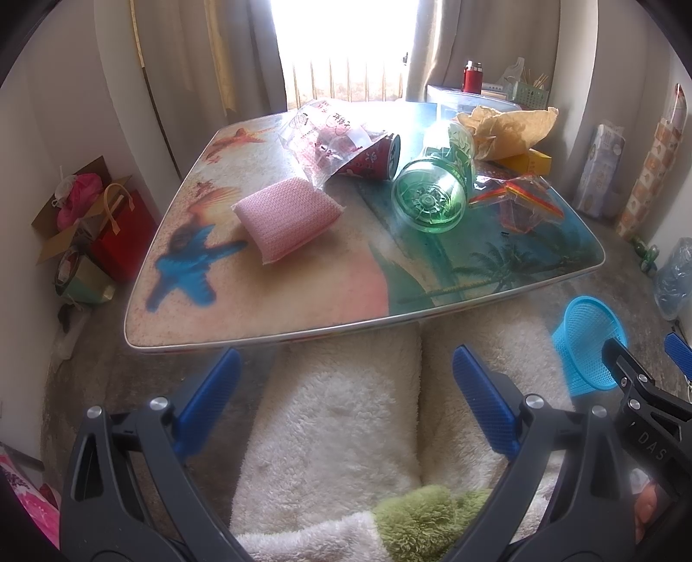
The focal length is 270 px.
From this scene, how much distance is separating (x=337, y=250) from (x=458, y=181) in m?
0.14

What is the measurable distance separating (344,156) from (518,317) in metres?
0.24

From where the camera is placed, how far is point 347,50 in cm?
177.5

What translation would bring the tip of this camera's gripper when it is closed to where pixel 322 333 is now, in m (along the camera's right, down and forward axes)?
(-0.021, 0.012, 0.078)

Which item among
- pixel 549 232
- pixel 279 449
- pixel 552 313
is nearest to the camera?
pixel 279 449

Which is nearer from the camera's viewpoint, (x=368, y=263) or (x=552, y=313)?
(x=368, y=263)

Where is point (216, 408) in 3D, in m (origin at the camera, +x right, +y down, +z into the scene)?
(-0.051, 0.052, 0.085)

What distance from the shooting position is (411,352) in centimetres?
24.2

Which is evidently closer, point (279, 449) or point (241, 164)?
point (279, 449)

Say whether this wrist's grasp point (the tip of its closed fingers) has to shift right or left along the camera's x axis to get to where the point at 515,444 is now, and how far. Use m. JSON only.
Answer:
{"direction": "right", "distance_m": 0.051}

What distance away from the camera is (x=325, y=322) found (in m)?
0.21

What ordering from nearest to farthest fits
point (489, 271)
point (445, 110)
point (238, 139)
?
point (489, 271) < point (445, 110) < point (238, 139)

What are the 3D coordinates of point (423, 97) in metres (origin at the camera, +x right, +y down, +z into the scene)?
(0.423, -1.001, 1.223)

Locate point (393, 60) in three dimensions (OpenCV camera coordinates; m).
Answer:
(0.410, -1.961, 1.823)

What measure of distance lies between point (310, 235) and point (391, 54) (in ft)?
8.27

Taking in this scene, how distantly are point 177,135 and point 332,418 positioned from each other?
1.68 metres

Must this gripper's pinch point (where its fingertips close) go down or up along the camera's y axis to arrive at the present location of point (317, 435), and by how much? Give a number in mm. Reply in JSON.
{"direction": "down", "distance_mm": 92}

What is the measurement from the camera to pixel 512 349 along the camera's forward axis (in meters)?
0.20

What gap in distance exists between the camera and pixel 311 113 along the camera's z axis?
0.28 m

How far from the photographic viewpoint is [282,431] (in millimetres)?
187

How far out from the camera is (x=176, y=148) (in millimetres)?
1189

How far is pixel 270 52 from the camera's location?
0.85 metres

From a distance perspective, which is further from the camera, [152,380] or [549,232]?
[152,380]

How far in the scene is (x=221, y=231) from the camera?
0.30 m

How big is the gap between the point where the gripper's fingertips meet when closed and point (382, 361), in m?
0.11

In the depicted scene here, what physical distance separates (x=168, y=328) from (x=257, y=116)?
4.283ft

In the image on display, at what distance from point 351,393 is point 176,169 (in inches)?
60.90
